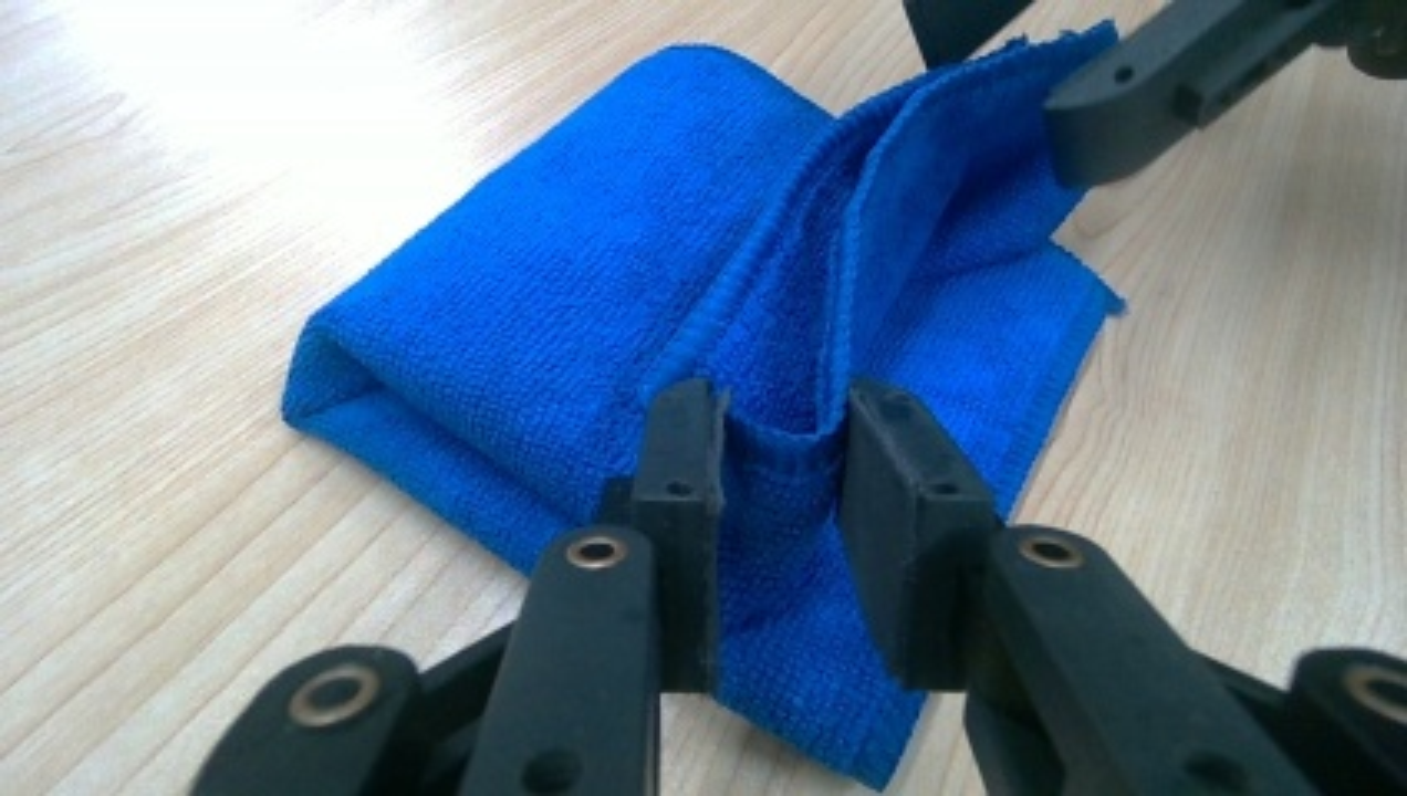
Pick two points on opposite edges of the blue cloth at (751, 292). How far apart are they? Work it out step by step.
True size ≈ 14.0 cm
Endpoints: (499, 171), (1043, 433)
Size in the image = √((1043 - 499)² + (433 - 171)²) = 604 px
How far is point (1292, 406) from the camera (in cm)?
17.1
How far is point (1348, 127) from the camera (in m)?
0.244
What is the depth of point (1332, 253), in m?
0.205
